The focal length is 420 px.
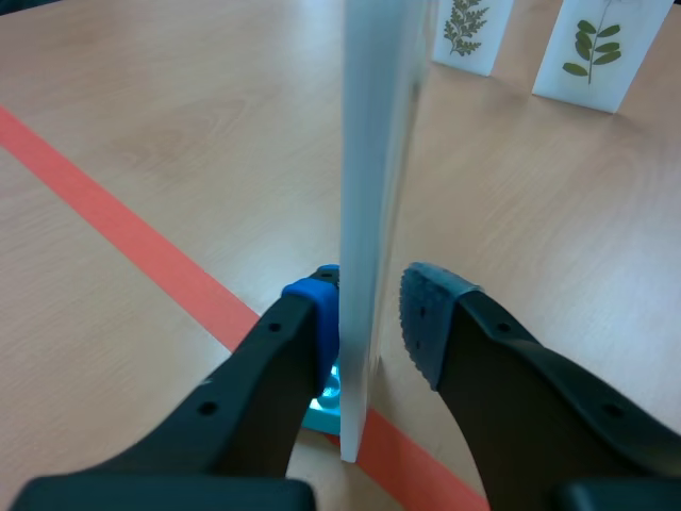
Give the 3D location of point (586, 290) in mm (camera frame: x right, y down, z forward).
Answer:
(116, 12, 199)

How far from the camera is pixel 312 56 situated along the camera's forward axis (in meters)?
0.349

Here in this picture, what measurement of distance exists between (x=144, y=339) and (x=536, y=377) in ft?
0.506

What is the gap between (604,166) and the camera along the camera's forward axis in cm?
26.2

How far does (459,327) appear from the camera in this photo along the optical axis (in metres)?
0.110

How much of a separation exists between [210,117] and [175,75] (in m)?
0.072

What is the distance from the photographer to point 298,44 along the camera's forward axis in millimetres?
364

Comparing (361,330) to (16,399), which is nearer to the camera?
(361,330)

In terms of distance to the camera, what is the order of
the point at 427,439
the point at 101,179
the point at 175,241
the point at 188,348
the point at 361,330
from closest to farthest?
1. the point at 361,330
2. the point at 427,439
3. the point at 188,348
4. the point at 175,241
5. the point at 101,179

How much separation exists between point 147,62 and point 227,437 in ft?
1.173

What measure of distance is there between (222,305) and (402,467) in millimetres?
101

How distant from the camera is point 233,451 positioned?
0.227 ft

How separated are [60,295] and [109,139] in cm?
12.4

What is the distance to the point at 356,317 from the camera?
4.00 inches

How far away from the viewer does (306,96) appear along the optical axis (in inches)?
12.07

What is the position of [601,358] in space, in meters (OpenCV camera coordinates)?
(0.109, 0.040, 0.175)

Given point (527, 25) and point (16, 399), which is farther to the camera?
point (527, 25)

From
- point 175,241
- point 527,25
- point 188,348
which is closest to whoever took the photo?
point 188,348

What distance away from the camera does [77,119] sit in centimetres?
28.0

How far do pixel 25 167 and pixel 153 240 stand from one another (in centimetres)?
10.9

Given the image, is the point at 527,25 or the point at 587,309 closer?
the point at 587,309

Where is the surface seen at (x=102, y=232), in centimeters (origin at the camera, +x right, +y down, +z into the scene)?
(-12.4, -1.6, 21.4)

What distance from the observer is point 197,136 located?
271 millimetres
